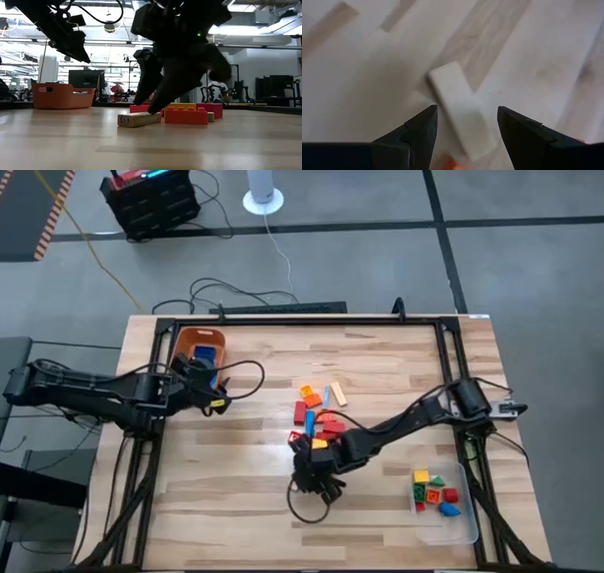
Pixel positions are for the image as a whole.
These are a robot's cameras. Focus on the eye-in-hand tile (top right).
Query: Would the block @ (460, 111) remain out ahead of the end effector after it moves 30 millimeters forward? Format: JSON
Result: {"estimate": false}
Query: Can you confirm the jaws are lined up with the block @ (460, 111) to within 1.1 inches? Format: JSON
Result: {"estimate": true}
